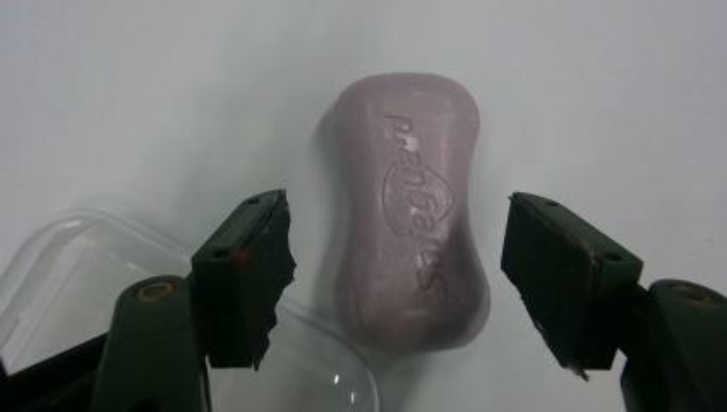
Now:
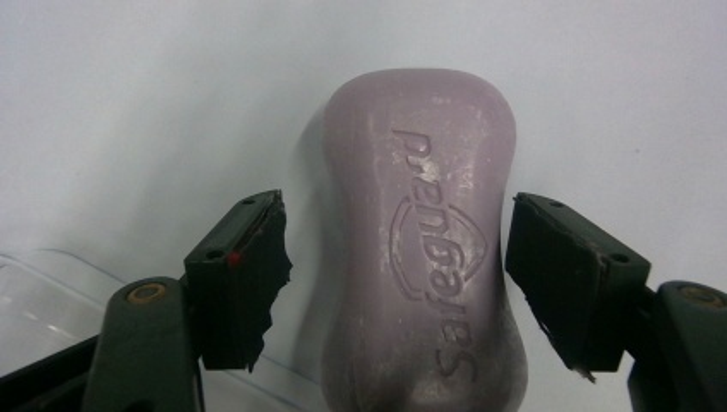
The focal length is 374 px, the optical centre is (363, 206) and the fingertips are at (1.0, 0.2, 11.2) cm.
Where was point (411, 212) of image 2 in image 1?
[398, 172]
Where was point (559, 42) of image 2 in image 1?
[519, 53]
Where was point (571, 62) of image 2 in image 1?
[529, 68]
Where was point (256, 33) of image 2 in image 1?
[281, 48]
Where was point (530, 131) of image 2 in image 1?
[494, 116]
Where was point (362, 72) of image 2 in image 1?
[363, 76]
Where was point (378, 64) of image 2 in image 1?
[375, 70]
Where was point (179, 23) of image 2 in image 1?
[221, 41]
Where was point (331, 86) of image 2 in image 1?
[341, 86]
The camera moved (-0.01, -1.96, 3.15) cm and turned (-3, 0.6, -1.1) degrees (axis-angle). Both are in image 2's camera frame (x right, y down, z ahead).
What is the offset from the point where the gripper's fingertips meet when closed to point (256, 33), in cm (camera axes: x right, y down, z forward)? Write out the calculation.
Same point in image 1: (281, 48)
Lens distortion: small
With the camera's turn undone = (281, 48) rotated by (3, -0.6, 1.1) degrees = (278, 22)
Shift in x = 278 - 256 = 22 px
Pixels from centre = 278 - 363 = -85 px
Depth = (focal length · move right - pixels from centre · move ahead) / shift = (374 · (-0.01) - (-85) · 3.15) / 22 = (-3.74 - (-267.75)) / 22 = 264.01 / 22 = 12.0 cm
Right of the camera = (x - centre x) · depth / focal length = (256 - 363) · 12.0 / 374 = -3.4 cm
Down from the camera = (y - centre y) · depth / focal length = (33 - 206) · 12.0 / 374 = -5.6 cm
Offset = (right, down, depth) - fingertips = (-3.4, -5.6, 12.0) - (1.0, 0.2, 11.2) = (-4.4, -5.8, 0.8) cm
Is that point where the fingertips would close? no
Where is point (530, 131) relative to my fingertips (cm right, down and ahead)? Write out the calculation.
Same point in image 1: (494, 116)
Lens distortion: small
With the camera's turn undone = (494, 116) rotated by (3, -0.6, 1.1) degrees = (493, 98)
Shift in x = 493 - 530 = -37 px
Pixels from centre = 493 - 363 = 130 px
Depth = (focal length · move right - pixels from centre · move ahead) / shift = (374 · (-0.01) - 130 · 3.15) / (-37) = (-3.74 - 409.5) / (-37) = -413.24 / (-37) = 11.2 cm
Right of the camera = (x - centre x) · depth / focal length = (530 - 363) · 11.2 / 374 = 5.0 cm
Down from the camera = (y - centre y) · depth / focal length = (131 - 206) · 11.2 / 374 = -2.2 cm
Offset = (right, down, depth) - fingertips = (5.0, -2.2, 11.2) - (1.0, 0.2, 11.2) = (4.0, -2.4, 0.0) cm
Is that point where the fingertips would close? no
